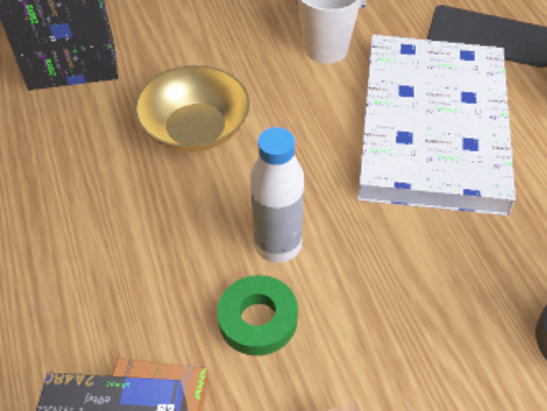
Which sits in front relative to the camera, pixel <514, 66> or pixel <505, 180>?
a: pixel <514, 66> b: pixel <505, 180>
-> b
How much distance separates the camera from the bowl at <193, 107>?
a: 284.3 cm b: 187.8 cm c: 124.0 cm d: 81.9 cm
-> d
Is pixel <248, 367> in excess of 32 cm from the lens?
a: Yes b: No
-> a
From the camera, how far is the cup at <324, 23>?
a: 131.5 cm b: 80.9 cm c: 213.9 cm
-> b
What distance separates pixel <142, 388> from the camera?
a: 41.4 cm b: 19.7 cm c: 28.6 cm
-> a
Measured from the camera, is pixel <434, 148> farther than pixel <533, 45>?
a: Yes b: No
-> b
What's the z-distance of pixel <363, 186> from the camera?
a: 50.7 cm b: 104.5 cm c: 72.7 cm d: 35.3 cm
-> c
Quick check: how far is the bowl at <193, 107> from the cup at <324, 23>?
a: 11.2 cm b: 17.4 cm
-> b
